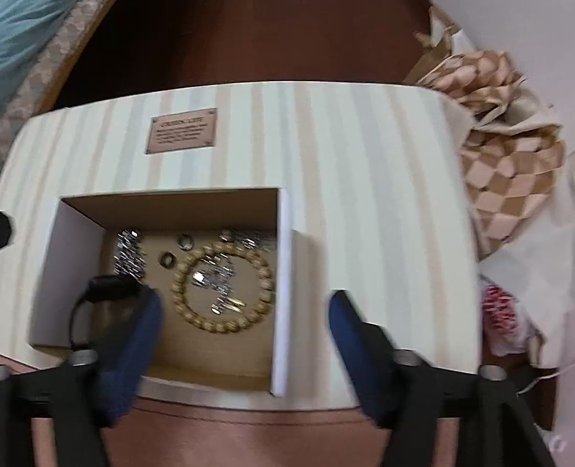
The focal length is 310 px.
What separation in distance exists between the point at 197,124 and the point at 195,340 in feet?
0.675

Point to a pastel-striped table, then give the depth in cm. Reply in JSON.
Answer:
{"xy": [348, 183], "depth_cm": 26.1}

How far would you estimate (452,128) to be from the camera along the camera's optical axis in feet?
1.124

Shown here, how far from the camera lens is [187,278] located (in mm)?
239

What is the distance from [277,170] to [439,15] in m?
0.788

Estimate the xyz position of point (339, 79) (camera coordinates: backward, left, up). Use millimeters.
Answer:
(-876, -171, 466)

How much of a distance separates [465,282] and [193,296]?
220 millimetres

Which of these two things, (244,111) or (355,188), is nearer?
(355,188)

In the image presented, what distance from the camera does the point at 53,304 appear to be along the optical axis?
0.184 meters

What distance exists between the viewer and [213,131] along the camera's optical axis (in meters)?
0.288

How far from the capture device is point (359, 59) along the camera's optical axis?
90.4cm

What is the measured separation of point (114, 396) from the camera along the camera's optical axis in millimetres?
64

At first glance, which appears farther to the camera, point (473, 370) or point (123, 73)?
point (123, 73)

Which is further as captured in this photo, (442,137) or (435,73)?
(435,73)

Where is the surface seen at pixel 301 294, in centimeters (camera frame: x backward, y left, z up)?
(-23.3, -1.1, -4.6)

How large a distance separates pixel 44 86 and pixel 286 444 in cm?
66.6

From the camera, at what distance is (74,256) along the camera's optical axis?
0.212 meters

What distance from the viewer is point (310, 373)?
213 mm
